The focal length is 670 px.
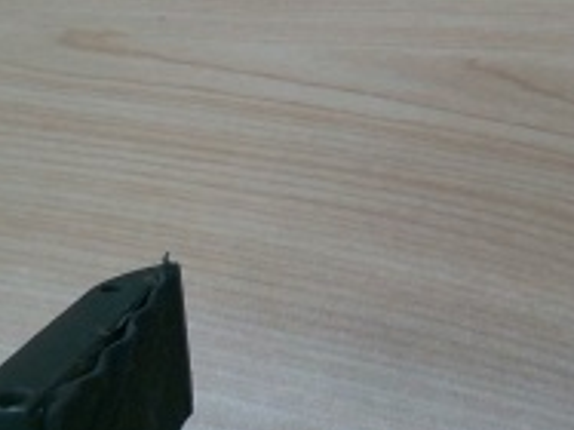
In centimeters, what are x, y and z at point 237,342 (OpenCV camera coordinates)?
(-0.9, 2.6, 13.8)

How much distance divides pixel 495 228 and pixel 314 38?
0.077m

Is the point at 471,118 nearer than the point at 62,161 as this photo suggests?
Yes

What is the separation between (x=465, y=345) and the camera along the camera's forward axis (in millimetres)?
124

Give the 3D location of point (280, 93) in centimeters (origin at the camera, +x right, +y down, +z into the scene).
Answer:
(-0.1, -3.1, 17.4)

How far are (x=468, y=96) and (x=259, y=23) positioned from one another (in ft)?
0.214

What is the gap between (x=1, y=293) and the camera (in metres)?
0.161

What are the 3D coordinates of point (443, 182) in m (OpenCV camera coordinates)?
(0.035, -0.007, 0.146)

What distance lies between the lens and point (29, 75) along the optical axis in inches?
7.96

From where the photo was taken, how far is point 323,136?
0.533ft

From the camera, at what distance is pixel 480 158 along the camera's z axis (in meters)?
0.147

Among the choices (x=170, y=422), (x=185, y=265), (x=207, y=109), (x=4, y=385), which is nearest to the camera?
(x=4, y=385)

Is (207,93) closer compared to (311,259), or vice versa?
(311,259)

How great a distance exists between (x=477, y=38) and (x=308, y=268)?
0.076 meters

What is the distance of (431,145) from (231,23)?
73mm

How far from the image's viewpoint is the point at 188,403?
0.104 m

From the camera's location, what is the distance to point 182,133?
174 millimetres

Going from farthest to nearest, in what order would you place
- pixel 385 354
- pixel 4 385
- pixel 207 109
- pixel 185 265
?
pixel 207 109, pixel 185 265, pixel 385 354, pixel 4 385

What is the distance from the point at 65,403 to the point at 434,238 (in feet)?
0.295

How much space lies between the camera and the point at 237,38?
19.0 centimetres

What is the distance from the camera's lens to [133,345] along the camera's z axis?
8.2cm

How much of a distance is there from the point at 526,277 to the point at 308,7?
102 mm

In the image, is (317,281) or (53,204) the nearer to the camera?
(317,281)
